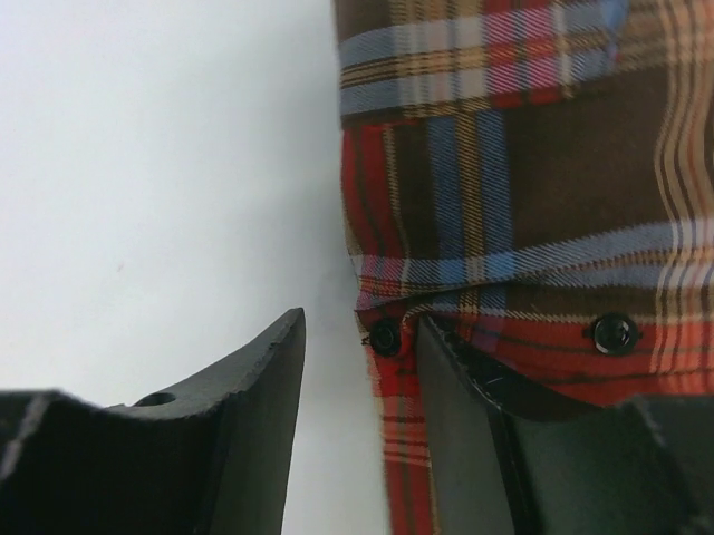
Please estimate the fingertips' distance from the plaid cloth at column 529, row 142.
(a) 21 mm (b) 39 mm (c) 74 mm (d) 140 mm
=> (c)
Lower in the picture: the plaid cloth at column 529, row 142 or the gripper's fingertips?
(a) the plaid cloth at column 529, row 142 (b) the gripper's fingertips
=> (b)
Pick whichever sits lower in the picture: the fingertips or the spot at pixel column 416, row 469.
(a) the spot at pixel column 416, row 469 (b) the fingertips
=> (a)
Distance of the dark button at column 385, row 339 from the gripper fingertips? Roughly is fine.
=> 14 mm.
